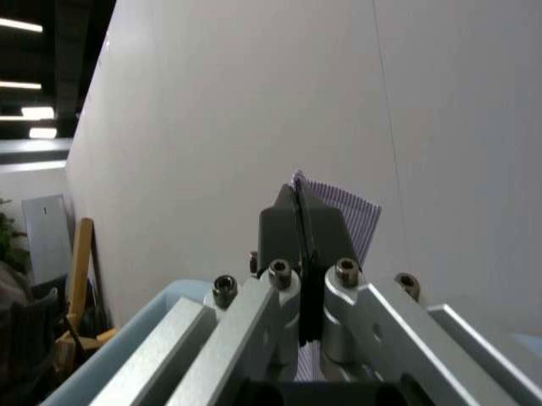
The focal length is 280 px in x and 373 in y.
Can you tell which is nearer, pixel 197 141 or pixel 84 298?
pixel 197 141

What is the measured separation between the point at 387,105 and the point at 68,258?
4729mm

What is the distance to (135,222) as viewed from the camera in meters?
2.04

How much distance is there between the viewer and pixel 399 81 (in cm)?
53.8

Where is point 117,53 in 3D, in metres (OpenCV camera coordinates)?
(-1.056, -0.792, 1.912)

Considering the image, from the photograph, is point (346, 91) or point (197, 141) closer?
point (346, 91)

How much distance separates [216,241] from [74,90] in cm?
532.9

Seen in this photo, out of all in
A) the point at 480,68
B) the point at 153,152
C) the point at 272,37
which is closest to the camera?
the point at 480,68

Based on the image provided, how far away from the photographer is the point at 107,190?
8.400 feet

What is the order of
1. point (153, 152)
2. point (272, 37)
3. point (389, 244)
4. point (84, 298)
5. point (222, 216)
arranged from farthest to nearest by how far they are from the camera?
point (84, 298), point (153, 152), point (222, 216), point (272, 37), point (389, 244)

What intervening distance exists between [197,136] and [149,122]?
1.880 feet

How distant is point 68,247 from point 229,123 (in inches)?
164.45

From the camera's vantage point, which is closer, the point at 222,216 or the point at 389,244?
the point at 389,244

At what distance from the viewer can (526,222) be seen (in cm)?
42.1

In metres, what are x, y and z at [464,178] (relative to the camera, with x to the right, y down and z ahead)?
(0.343, -0.034, 0.475)

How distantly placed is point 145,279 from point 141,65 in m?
1.13

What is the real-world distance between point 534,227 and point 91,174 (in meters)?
3.53

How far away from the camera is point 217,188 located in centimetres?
112.4

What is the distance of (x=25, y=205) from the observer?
3.86m

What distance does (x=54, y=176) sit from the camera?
172.38 inches

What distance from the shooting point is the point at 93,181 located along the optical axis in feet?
9.93

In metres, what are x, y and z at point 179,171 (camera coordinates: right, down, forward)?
(-0.445, -0.124, 1.376)

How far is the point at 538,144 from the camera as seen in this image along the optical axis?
402 millimetres
